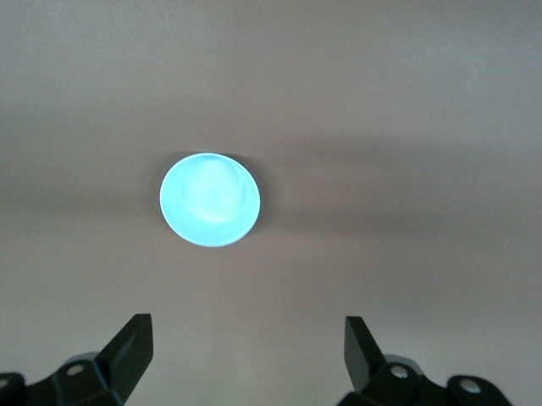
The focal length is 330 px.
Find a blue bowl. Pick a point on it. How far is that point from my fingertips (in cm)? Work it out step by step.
Where the fingertips would meet: pixel (251, 323), depth ≈ 16.4 cm
Blue bowl: pixel (210, 200), depth ≈ 44.0 cm
Forward = object depth − fingertip depth = 44.0 − 16.4 = 27.6 cm
Right of the fingertips ≈ -7.3 cm
Down from the fingertips ≈ -6.5 cm
Total distance = √(forward² + right² + down²) = √(27.6² + (-7.3)² + (-6.5)²) = 29.3 cm
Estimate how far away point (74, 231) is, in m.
0.447
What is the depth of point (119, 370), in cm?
11.7
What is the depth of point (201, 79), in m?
0.391
